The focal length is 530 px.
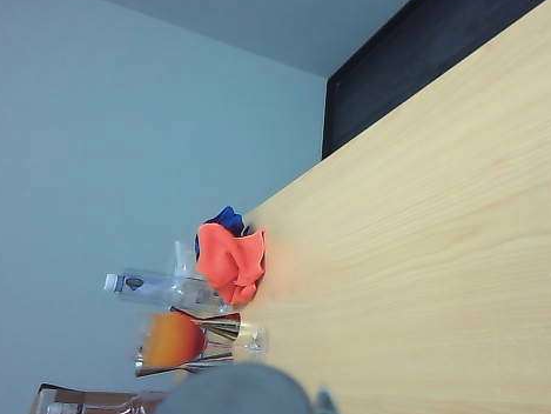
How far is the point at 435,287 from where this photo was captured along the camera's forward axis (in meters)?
0.518

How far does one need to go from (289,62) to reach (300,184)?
68.28 inches

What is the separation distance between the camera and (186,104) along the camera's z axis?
221.8cm

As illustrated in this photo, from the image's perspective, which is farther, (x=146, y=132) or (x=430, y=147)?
(x=146, y=132)

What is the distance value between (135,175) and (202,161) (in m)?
0.277

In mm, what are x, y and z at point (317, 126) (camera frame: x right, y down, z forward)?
(202, -385, 2532)

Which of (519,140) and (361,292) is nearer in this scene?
(519,140)

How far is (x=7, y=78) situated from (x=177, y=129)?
1.976ft

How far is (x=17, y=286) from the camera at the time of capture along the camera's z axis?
1.785 metres

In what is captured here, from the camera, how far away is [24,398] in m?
1.723

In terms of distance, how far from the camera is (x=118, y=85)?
6.893 feet

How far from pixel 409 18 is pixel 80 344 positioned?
5.652 ft

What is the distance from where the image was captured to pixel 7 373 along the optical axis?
1718 millimetres

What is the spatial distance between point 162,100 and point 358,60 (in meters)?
0.918

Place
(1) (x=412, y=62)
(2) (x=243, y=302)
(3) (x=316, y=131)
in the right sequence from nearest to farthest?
1. (2) (x=243, y=302)
2. (1) (x=412, y=62)
3. (3) (x=316, y=131)

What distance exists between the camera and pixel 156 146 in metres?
2.114

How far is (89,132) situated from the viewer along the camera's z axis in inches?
79.07

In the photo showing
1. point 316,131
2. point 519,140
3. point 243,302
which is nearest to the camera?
point 519,140

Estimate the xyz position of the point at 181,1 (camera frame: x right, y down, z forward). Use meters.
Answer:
(-0.369, -0.809, 2.135)

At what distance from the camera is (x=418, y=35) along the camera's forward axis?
2.036 m

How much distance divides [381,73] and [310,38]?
0.349 metres

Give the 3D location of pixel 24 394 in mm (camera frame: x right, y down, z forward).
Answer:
(-765, 573, 1725)

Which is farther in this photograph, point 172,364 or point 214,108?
point 214,108
